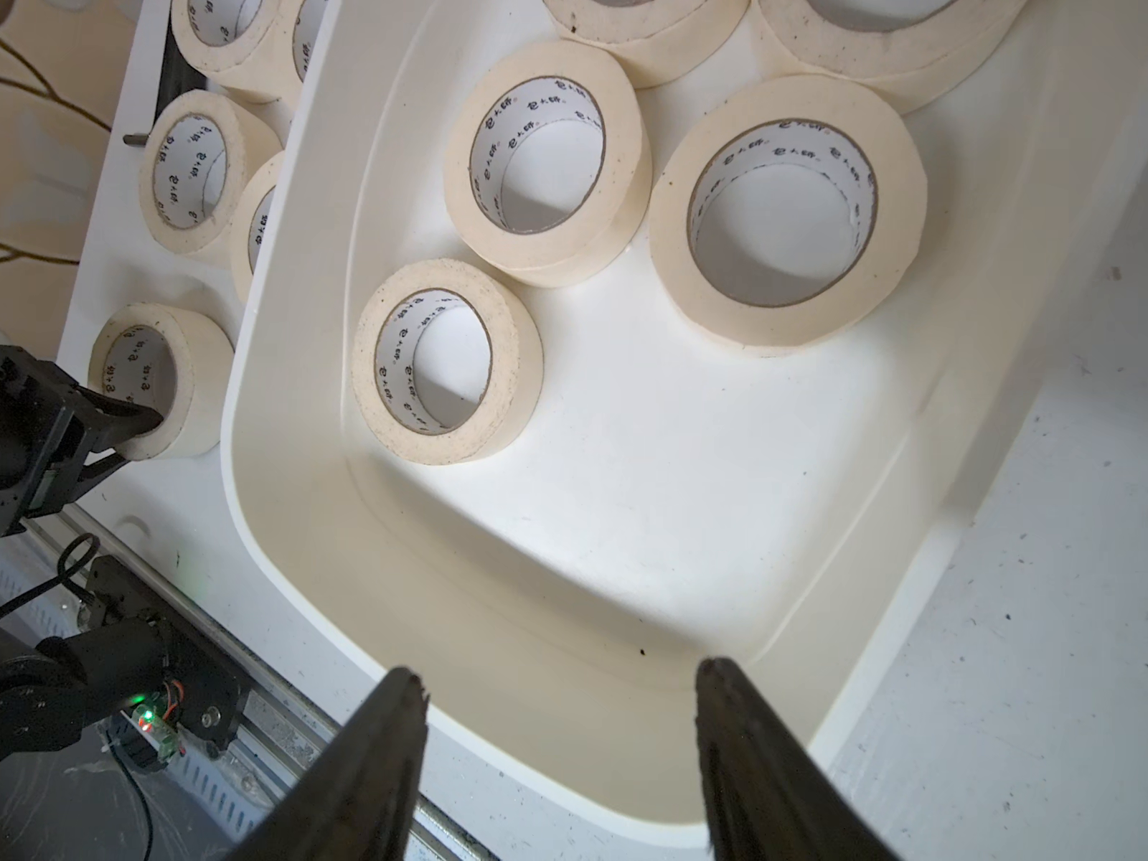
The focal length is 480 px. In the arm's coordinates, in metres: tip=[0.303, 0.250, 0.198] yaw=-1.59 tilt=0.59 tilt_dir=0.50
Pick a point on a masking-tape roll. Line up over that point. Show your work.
Masking-tape roll: at (816, 123)
Where the gripper would land: (664, 536)
Gap right in the image ≈ 0.071 m
Gap up in the image ≈ 0.184 m
Image right, in the arm's axes = (cos(yaw), sin(yaw)) = (cos(-1.59), sin(-1.59)) = (-0.019, -1.000)
Image up, in the arm's axes = (-sin(yaw), cos(yaw)) = (1.000, -0.019)
Move = gap right · image right + gap up · image up = 0.071 · (-0.019, -1.000) + 0.184 · (1.000, -0.019) = (0.183, -0.074) m
Goal = tip + move = (0.303, 0.250) + (0.183, -0.074) = (0.486, 0.176) m
Distance to move = √(0.183² + (-0.074)²) = 0.197 m
Lined up before moving (within 0.02 m)? 0.197 ≥ 0.02, so no
